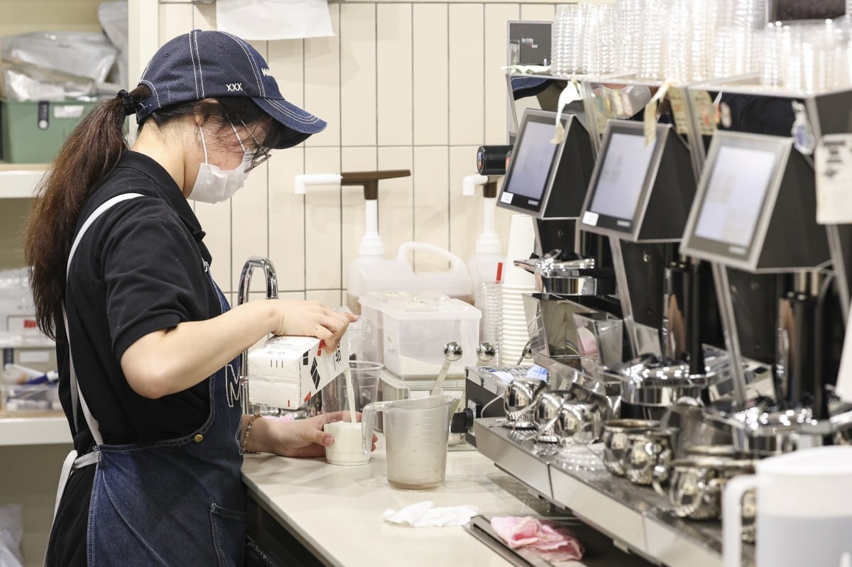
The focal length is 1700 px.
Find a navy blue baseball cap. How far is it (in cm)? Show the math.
Pixel: (220, 77)
Edges: (152, 57), (324, 122)
Apparent size = sqrt((324 - 152)**2 + (122 - 57)**2) = 184 px
Real size ~ 27.5 cm
Distance = focal length * real size / apparent size = 1700 * 27.5 / 184 = 254.1 cm
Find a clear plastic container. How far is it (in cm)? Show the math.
Pixel: (429, 336)
Edges: (383, 343), (478, 326)
Apparent size = sqrt((478 - 383)**2 + (343 - 326)**2) = 97 px
Real size ~ 17.1 cm
Distance = focal length * real size / apparent size = 1700 * 17.1 / 97 = 299.7 cm
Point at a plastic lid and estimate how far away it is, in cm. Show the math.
Pixel: (430, 309)
Edges: (382, 308), (481, 311)
Apparent size = sqrt((481 - 382)**2 + (311 - 308)**2) = 99 px
Real size ~ 17.6 cm
Distance = focal length * real size / apparent size = 1700 * 17.6 / 99 = 302.2 cm
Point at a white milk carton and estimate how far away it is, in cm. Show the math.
Pixel: (292, 370)
Edges: (248, 384), (348, 353)
Apparent size = sqrt((348 - 248)**2 + (384 - 353)**2) = 105 px
Real size ~ 15.3 cm
Distance = focal length * real size / apparent size = 1700 * 15.3 / 105 = 247.7 cm
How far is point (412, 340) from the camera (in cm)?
296.7
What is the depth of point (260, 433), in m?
2.83
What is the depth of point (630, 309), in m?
2.25
